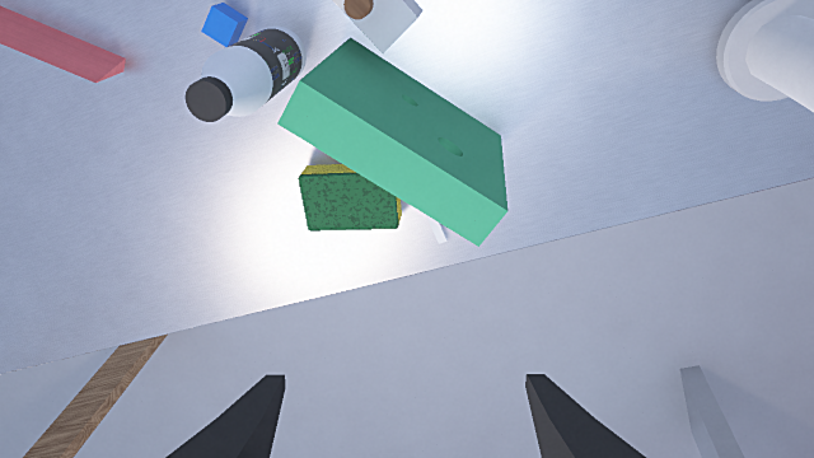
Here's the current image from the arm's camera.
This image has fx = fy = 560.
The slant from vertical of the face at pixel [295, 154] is 90 degrees.
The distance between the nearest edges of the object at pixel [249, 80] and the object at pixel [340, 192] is 8.9 centimetres.
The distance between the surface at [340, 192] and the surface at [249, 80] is 17.4 centimetres.
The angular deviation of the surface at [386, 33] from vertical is 90 degrees.
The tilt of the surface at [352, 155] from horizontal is 0 degrees.
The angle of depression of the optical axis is 61 degrees.
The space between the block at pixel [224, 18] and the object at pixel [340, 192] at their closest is 13.8 centimetres.
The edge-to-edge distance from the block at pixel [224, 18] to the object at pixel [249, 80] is 1.4 centimetres.
